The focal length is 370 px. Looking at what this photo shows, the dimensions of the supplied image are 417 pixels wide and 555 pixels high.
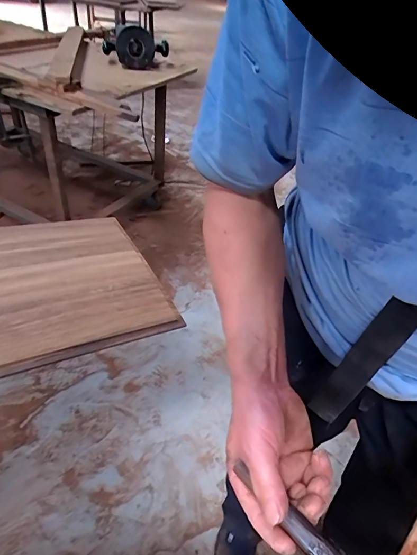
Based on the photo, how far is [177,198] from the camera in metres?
2.21

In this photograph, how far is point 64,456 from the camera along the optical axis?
105.5 centimetres

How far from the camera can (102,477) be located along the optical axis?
102.8 cm

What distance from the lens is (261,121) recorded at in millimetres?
295

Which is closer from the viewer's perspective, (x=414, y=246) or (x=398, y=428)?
(x=414, y=246)

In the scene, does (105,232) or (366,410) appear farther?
(105,232)

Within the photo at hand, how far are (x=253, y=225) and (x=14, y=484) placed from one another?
3.353 ft

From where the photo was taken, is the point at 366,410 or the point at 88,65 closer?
the point at 366,410

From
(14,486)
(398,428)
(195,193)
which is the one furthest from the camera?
(195,193)

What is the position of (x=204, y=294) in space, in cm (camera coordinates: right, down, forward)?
(-2.0, 7.7, 164.5)

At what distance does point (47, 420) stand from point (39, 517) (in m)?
0.26

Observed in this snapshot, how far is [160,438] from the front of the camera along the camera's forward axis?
3.683 ft

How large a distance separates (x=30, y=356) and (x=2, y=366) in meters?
0.03

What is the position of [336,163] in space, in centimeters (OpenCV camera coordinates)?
(8.7, -7.8, 25.1)

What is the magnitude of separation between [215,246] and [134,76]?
130.1 centimetres

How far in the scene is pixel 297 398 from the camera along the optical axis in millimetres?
354

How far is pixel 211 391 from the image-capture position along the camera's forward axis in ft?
4.13

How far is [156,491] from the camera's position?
1.01m

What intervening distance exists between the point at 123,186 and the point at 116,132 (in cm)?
65.4

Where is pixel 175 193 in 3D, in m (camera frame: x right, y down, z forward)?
(-0.203, -0.518, 2.256)

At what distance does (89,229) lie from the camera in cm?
63.1

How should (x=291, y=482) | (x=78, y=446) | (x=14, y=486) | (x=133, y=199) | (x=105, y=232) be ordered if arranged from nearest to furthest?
(x=291, y=482) → (x=105, y=232) → (x=14, y=486) → (x=78, y=446) → (x=133, y=199)

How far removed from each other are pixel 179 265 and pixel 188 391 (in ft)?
2.16
